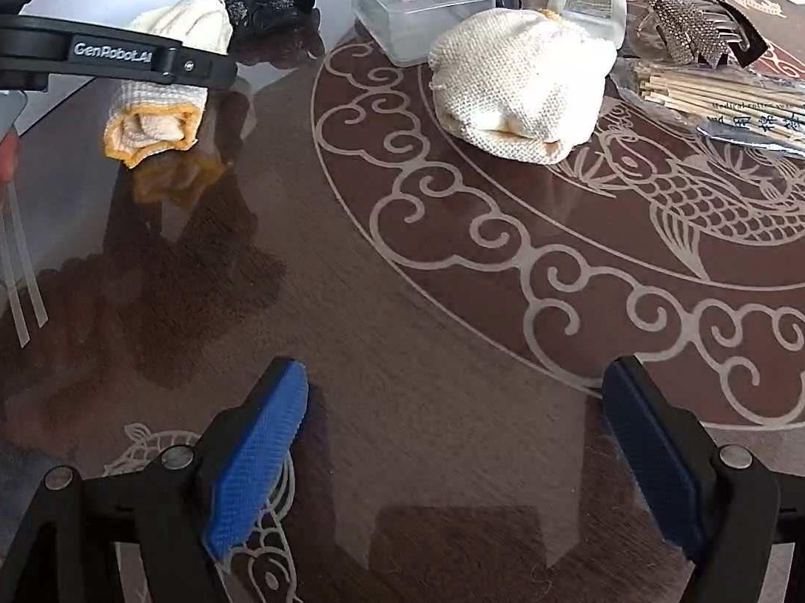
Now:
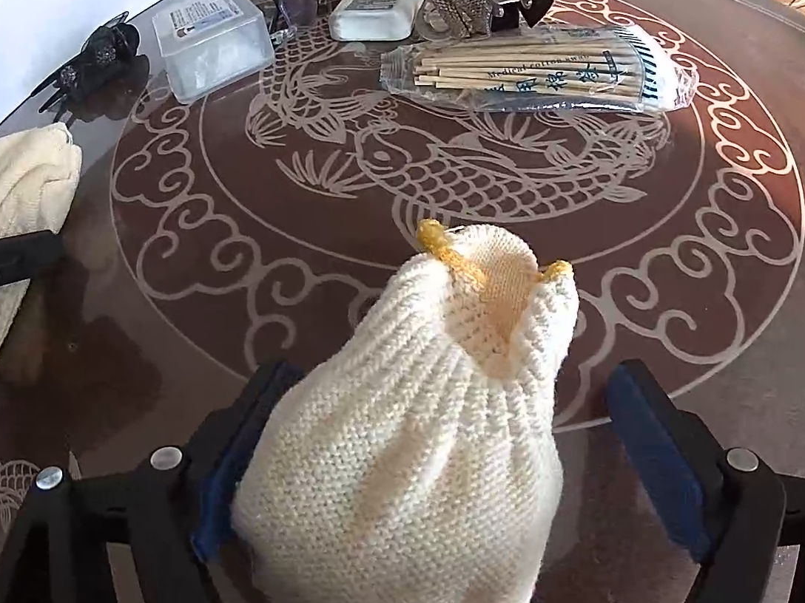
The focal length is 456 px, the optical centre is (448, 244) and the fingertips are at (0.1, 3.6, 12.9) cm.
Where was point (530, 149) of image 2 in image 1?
[748, 181]
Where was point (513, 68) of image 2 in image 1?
[732, 103]
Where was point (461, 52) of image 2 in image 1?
[685, 77]
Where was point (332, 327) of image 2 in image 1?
[613, 319]
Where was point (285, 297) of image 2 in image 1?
[562, 283]
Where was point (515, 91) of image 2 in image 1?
[731, 125]
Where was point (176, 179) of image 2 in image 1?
[406, 142]
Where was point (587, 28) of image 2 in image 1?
[781, 77]
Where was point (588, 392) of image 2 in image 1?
out of view
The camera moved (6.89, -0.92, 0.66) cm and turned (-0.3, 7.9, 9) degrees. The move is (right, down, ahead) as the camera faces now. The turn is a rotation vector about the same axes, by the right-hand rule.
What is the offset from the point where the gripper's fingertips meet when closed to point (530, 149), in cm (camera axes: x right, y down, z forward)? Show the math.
In image 1: (748, 181)
Lens distortion: too large to triangulate
Depth ≈ 17.7 cm
Right of the camera = (x - centre x) * depth / focal length = (530 - 448) * 17.7 / 456 = 3.2 cm
Down from the camera = (y - centre y) * depth / focal length = (149 - 244) * 17.7 / 456 = -3.7 cm
Offset = (right, down, depth) - fingertips = (3.2, -3.7, 17.7) - (0.1, 3.6, 12.9) = (3.1, -7.3, 4.8) cm
Between the fingers? no
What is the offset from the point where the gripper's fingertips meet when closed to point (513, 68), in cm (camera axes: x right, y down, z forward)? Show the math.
In image 1: (732, 103)
Lens distortion: too large to triangulate
Depth ≈ 18.6 cm
Right of the camera ≈ 2.8 cm
Down from the camera ≈ -7.6 cm
Offset = (right, down, depth) - fingertips = (2.8, -7.6, 18.6) - (0.1, 3.6, 12.9) = (2.7, -11.2, 5.7) cm
Between the fingers? no
